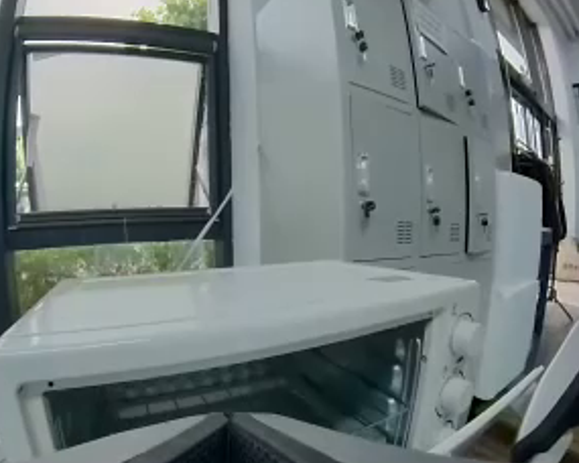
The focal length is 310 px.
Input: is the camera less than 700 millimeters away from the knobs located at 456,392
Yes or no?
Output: Yes
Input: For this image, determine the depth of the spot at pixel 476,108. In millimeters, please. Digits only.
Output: 1143
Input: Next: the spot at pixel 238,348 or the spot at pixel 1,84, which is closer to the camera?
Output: spot at pixel 238,348
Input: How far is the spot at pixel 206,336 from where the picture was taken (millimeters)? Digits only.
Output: 154
